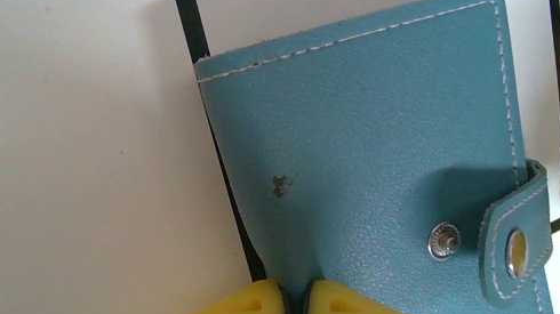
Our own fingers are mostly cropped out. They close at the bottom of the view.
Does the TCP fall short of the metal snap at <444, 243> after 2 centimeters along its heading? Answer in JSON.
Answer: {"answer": false}
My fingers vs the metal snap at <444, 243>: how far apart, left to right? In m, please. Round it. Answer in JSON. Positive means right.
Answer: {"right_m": 0.03}
